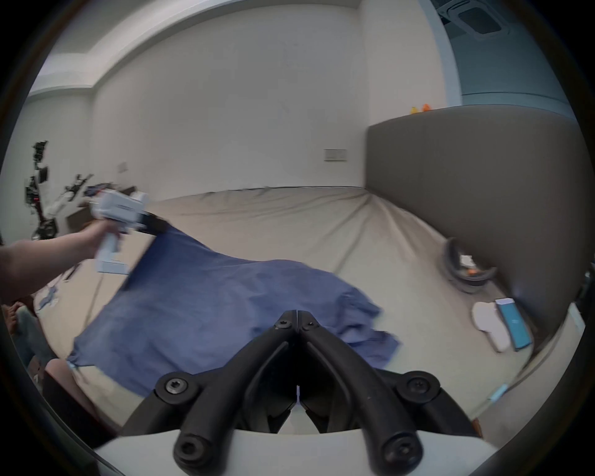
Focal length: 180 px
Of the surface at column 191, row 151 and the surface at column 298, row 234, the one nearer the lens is the surface at column 298, row 234.
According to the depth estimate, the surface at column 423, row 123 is 516 millimeters from the camera.
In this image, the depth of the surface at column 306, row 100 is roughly 1061 millimeters.
